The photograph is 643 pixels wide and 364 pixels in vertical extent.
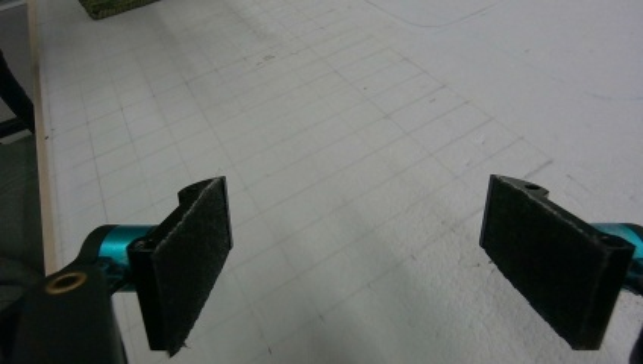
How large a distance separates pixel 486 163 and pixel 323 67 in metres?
0.13

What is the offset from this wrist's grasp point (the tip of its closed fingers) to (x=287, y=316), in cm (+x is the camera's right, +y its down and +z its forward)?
(-2.3, 4.9, 2.4)

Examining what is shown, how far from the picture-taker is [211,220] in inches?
3.71

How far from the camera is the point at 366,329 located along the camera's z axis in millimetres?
131

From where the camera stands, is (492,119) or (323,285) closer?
(323,285)

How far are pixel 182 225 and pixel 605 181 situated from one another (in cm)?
19.2

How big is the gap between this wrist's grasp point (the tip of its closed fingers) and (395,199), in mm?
61

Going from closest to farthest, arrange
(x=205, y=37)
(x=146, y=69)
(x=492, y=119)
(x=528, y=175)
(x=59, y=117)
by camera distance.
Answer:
(x=528, y=175) → (x=492, y=119) → (x=59, y=117) → (x=146, y=69) → (x=205, y=37)

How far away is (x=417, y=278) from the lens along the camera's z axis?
141mm

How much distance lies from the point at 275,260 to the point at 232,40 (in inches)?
8.09

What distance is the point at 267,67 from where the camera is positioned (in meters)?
0.25

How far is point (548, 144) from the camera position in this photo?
17.8 cm

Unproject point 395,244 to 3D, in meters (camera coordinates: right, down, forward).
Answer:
(0.034, 0.029, 0.151)

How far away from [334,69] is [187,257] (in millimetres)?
192

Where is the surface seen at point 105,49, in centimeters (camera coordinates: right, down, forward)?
(-19.0, -11.6, 28.8)

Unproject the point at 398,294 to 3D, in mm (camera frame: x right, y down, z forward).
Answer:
(32, 47, 138)

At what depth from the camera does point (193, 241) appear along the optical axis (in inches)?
3.23

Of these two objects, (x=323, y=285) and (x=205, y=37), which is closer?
(x=323, y=285)

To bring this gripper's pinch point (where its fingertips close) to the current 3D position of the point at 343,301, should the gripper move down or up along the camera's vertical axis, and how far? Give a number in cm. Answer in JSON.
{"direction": "down", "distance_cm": 4.4}

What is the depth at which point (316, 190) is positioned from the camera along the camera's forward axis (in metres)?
0.17

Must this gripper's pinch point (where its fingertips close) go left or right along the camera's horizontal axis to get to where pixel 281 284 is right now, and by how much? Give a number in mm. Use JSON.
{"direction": "left", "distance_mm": 26}

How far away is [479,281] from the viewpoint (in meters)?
0.14

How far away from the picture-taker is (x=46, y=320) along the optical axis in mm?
50

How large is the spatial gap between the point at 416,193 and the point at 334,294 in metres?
0.07

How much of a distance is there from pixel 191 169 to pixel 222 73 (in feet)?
0.30

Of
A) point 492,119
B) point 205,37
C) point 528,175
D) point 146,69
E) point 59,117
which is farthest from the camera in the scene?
point 205,37

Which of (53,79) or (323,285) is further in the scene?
(53,79)
